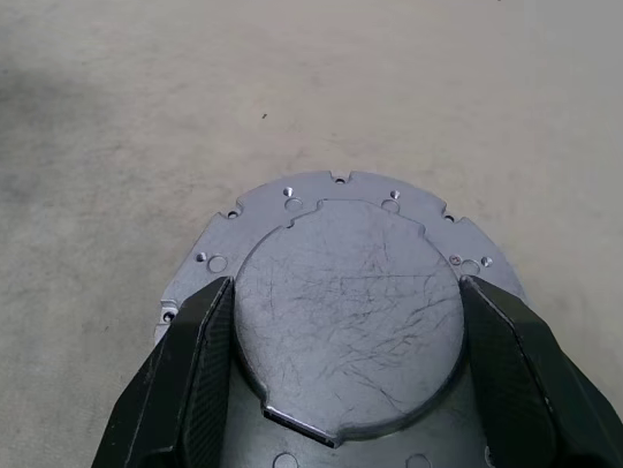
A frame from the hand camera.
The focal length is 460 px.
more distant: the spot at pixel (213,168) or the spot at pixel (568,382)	The spot at pixel (213,168)
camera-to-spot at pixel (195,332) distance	3 in
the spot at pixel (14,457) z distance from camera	4 in
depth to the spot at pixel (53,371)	5 in
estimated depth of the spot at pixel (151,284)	5 in
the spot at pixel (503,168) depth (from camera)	7 in
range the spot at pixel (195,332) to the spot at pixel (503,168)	5 in
